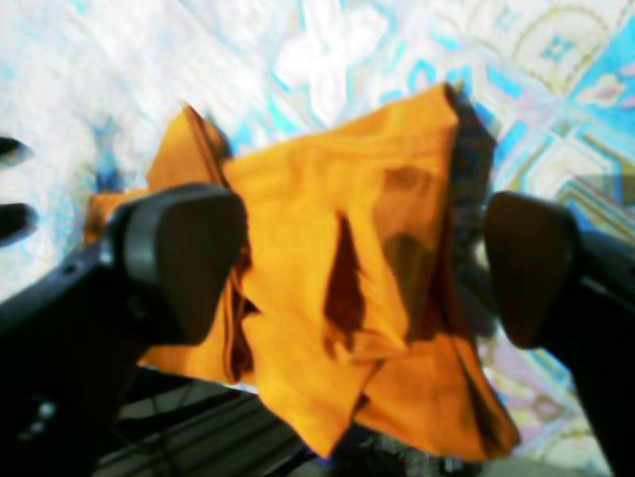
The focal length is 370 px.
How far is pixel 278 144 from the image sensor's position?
0.218 meters

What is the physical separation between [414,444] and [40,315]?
16.7cm

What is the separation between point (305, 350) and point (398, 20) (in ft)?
0.623

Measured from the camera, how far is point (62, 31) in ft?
1.571

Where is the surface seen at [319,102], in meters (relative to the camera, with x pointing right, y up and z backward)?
(0.002, 0.086, -0.236)

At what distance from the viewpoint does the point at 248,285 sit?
241 mm

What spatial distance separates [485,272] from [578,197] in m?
0.050

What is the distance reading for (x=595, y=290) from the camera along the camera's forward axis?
5.9cm

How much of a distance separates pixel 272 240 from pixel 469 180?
4.59 inches

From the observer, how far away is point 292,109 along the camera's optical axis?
0.251 metres

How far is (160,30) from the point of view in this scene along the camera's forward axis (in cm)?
34.8

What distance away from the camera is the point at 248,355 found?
10.05 inches

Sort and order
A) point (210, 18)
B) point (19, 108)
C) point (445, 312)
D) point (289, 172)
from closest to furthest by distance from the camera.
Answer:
point (445, 312) < point (289, 172) < point (210, 18) < point (19, 108)

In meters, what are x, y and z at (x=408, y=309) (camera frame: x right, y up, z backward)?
(0.039, -0.030, -0.156)

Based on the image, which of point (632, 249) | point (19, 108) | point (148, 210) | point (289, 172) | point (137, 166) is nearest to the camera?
point (148, 210)

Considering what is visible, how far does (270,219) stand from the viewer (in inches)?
9.13

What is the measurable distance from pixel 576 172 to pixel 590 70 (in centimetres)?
4.3

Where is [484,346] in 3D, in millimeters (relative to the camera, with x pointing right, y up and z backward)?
(78, -50, -168)

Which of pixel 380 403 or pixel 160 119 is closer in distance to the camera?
pixel 380 403

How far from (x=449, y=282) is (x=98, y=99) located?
1.387ft

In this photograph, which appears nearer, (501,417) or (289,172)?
(501,417)

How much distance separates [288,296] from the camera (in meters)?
0.211
